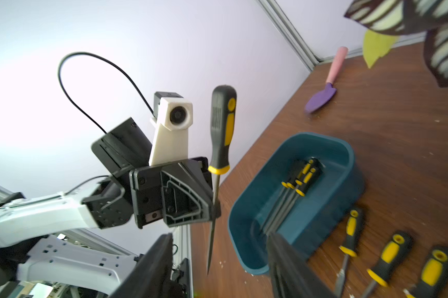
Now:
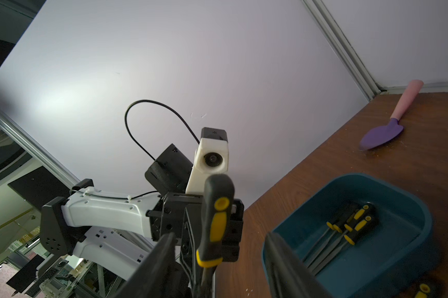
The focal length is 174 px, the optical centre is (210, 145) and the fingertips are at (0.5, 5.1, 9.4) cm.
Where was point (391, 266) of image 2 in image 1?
[327, 202]
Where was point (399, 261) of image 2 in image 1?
[332, 196]
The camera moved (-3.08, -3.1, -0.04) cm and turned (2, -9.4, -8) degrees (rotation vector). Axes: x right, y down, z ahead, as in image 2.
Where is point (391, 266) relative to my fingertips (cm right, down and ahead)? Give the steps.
In image 1: (327, 202)
Lens distortion: small, but non-square pixels can throw off triangulation
Depth by eye: about 20.9 cm
Right of the camera: about 21.8 cm
Down from the camera: about 13.7 cm
From the fingertips = (right, down, depth) - fingertips = (21.8, 13.7, 20.9) - (0.5, 5.1, 9.4) = (21.3, 8.6, 11.5) cm
Would the fingertips close on that exact spot? no
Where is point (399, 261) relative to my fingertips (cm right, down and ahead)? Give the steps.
In image 1: (332, 196)
Lens distortion: small, but non-square pixels can throw off triangulation
Depth by eye: about 20.8 cm
Right of the camera: about 22.6 cm
Down from the camera: about 13.1 cm
From the fingertips = (right, down, depth) - fingertips = (22.6, 13.1, 20.8) - (0.5, 5.1, 9.4) = (22.1, 8.0, 11.4) cm
Would the fingertips close on that exact spot? no
